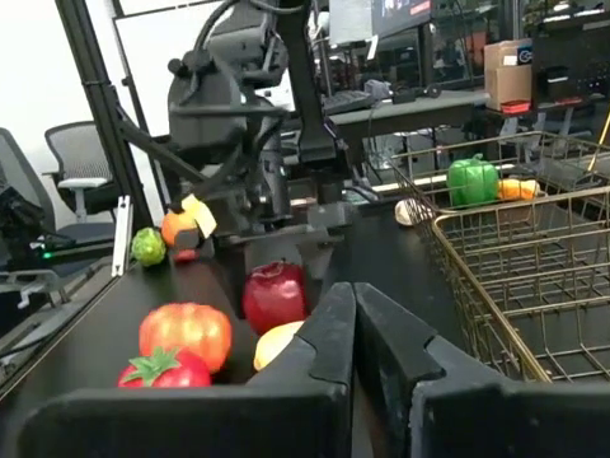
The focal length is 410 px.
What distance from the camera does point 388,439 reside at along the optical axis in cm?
7.5

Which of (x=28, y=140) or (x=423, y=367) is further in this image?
(x=28, y=140)

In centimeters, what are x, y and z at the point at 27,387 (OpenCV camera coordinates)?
(-28.5, 16.3, 43.0)

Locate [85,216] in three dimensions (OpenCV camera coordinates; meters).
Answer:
(-1.411, -0.078, 2.698)

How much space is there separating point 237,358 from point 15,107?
3.19m

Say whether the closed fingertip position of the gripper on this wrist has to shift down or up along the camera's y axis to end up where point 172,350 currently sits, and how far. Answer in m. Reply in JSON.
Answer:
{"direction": "down", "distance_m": 0.077}

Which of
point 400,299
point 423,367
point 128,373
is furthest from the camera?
point 400,299

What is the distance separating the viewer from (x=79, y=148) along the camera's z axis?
10.063 feet

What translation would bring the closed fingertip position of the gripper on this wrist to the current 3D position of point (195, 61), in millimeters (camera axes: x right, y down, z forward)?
(-98, -145, 206)

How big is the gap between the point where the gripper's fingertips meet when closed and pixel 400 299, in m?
0.36

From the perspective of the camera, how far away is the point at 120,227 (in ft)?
2.41

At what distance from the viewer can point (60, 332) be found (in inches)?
21.07

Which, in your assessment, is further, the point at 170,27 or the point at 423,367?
the point at 170,27

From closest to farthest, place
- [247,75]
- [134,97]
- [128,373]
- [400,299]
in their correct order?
[128,373] < [247,75] < [400,299] < [134,97]

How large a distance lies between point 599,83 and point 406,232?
2.16 m

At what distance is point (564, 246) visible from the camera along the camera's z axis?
1.645 ft

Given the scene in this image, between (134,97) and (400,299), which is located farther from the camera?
(134,97)

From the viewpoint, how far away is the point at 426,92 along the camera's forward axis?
120.0cm

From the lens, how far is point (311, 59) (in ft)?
2.08

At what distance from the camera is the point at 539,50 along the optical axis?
2.08 metres

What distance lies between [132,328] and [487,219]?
52.7 centimetres

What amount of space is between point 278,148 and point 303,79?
0.936 ft

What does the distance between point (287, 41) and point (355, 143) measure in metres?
0.49

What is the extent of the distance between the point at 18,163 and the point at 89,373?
219.2cm

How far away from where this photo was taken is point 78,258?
0.81 metres

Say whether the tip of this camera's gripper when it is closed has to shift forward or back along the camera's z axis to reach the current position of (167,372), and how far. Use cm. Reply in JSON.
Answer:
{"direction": "forward", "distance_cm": 19.6}

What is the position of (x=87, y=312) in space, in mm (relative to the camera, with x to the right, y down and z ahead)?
(-302, 115, 579)
